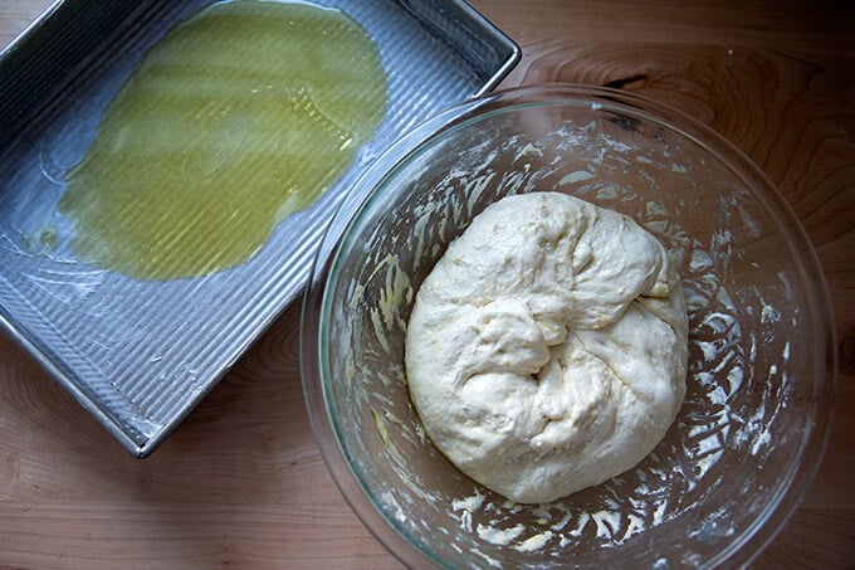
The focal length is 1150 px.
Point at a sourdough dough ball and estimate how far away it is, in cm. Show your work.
Location: (547, 346)
Edge pixels: (509, 497), (587, 203)
Apparent size = sqrt((587 - 509)**2 + (497 - 203)**2) = 304 px
True size ~ 15.0 cm
Distance = focal length * true size / apparent size = 1150 * 15.0 / 304 = 56.7 cm
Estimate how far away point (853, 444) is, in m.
0.61
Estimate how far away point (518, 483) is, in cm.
56.2
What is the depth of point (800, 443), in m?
0.56
